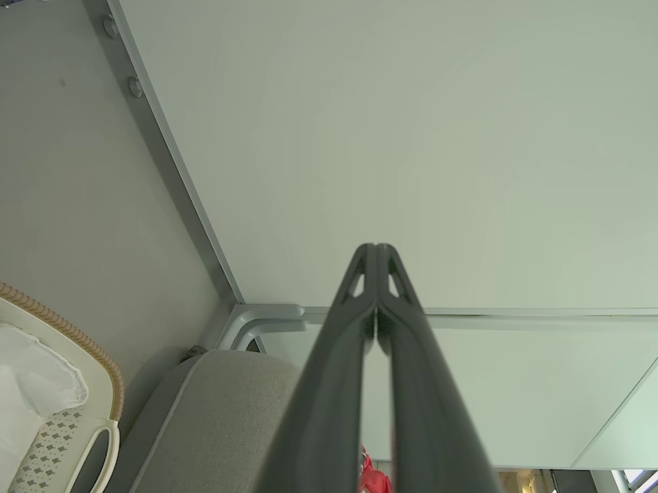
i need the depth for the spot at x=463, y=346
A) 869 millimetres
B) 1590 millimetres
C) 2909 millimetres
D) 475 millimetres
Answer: A
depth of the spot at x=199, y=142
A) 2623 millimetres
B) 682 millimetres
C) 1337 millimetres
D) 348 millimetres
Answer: B
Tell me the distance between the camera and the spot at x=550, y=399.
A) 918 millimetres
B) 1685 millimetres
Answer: A
